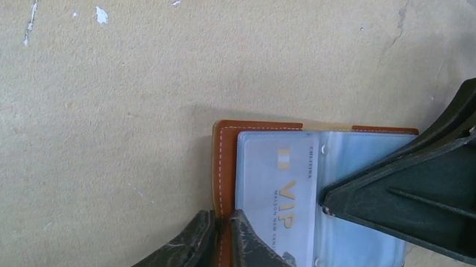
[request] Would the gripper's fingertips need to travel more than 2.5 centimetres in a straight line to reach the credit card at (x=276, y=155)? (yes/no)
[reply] Yes.
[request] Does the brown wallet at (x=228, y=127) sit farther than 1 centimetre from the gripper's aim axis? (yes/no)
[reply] Yes.
